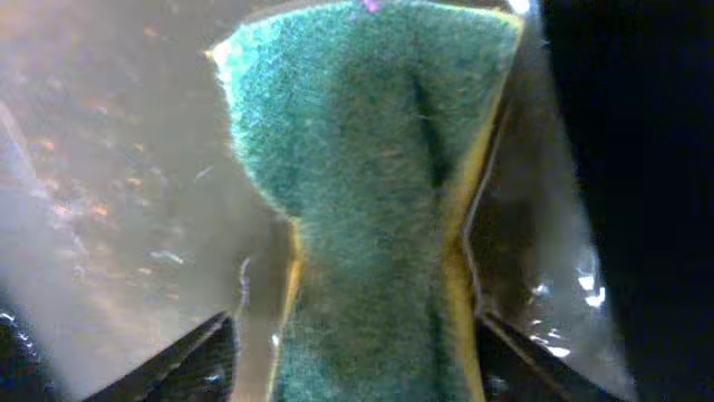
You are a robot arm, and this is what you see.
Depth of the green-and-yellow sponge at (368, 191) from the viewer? 7.6 centimeters
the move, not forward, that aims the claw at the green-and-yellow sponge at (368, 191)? right 0.3 centimeters, up 4.1 centimeters
